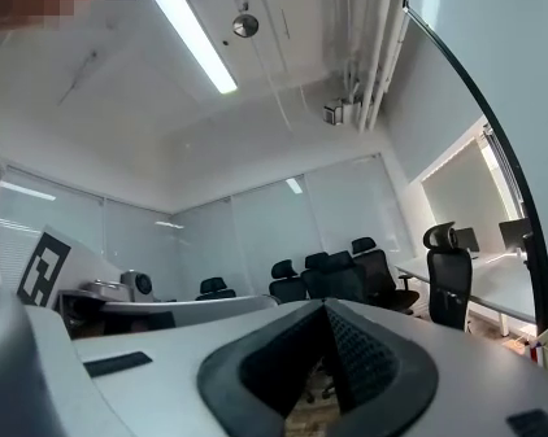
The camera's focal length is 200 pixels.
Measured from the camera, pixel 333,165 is 2.62 m away.
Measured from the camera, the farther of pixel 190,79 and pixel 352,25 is pixel 190,79.
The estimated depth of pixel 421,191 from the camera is 2.20 m.
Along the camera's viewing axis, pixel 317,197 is 2.63 m out.
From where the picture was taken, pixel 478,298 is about 0.60 m away.
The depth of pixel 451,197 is 1.60 m.
